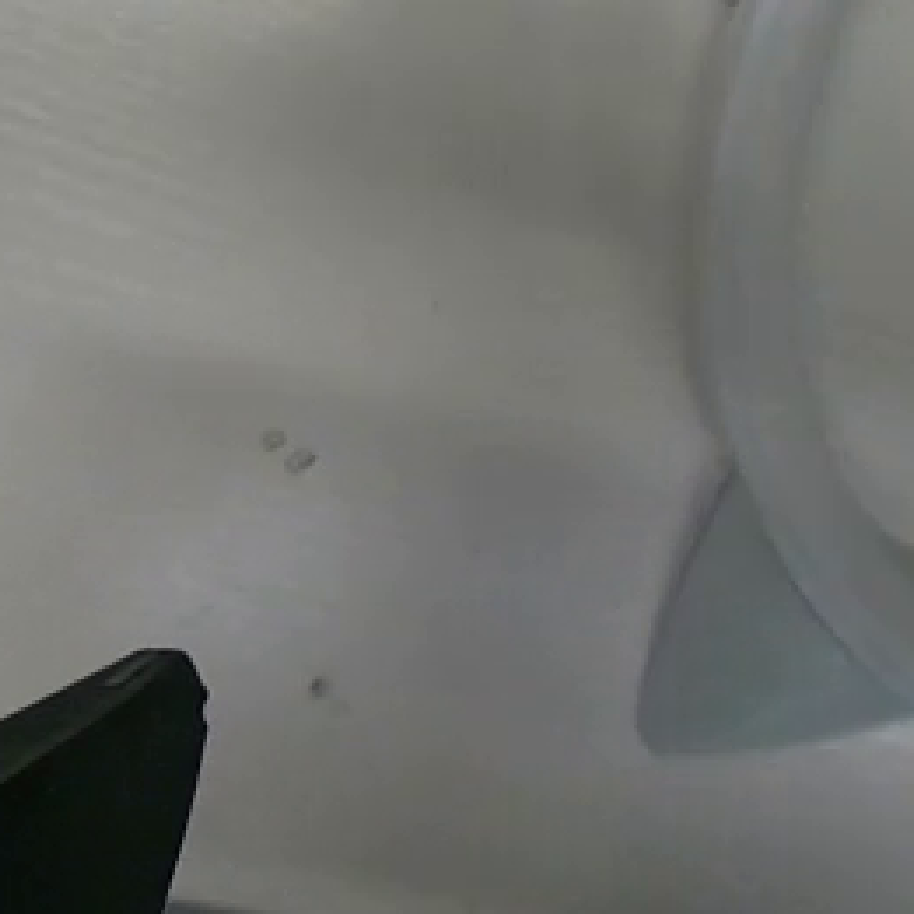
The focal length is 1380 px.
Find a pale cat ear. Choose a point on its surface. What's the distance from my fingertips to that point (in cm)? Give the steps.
Where the fingertips would meet: pixel (563, 692), depth ≈ 14.9 cm
Pale cat ear: pixel (747, 674), depth ≈ 23.4 cm
Ahead = object depth − fingertip depth = 23.4 − 14.9 = 8.5 cm
Right of the fingertips ≈ 2.8 cm
Down from the fingertips ≈ 0.6 cm
Total distance = √(ahead² + right² + down²) = √(8.5² + 2.8² + 0.6²) = 9.0 cm
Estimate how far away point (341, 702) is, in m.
0.224
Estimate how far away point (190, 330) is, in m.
0.200
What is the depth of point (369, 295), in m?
0.202
